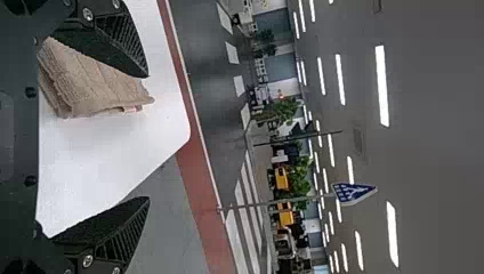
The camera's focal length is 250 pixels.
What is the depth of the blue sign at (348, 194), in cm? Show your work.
Actual size ~ 39.3 cm
Endpoints: (336, 194), (371, 194)
Size in the image = 371 - 336 = 35 px
Depth = focal length * actual size / size in the image = 250 * 39.3 / 35 = 280.7 cm
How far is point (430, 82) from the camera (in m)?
2.681
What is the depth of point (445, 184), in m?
2.779
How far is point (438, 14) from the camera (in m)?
2.373
